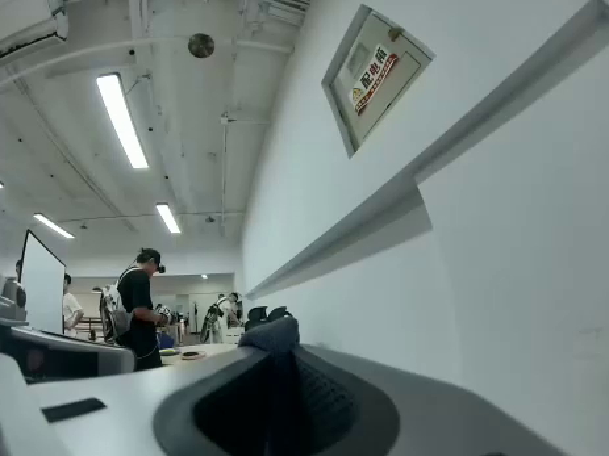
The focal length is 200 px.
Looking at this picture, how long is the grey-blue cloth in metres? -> 0.027 m
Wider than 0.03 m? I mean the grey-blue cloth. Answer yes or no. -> no
